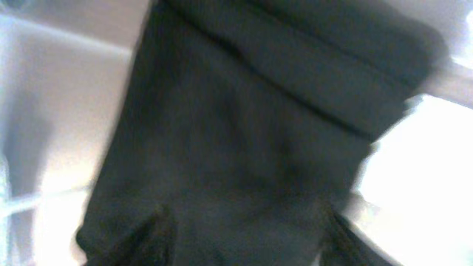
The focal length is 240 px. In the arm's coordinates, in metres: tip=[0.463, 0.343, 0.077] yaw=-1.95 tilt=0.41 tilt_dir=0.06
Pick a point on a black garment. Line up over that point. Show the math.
Black garment: at (273, 81)
Going straight down, the gripper lands at: (254, 175)
Offset right in the image ≈ 0.013 m
Offset up in the image ≈ 0.064 m
Image right, in the arm's axes = (cos(yaw), sin(yaw)) = (cos(-1.95), sin(-1.95)) = (-0.370, -0.929)
Image up, in the arm's axes = (-sin(yaw), cos(yaw)) = (0.929, -0.370)
Move = offset right × image right + offset up × image up = 0.013 × (-0.370, -0.929) + 0.064 × (0.929, -0.370) = (0.055, -0.036) m
Target = tip + move = (0.463, 0.343) + (0.055, -0.036) = (0.518, 0.307) m
Distance to move = √(0.055² + (-0.036)²) = 0.066 m
Lined up to begin with (within 0.02 m)? 0.066 ≥ 0.02, so no
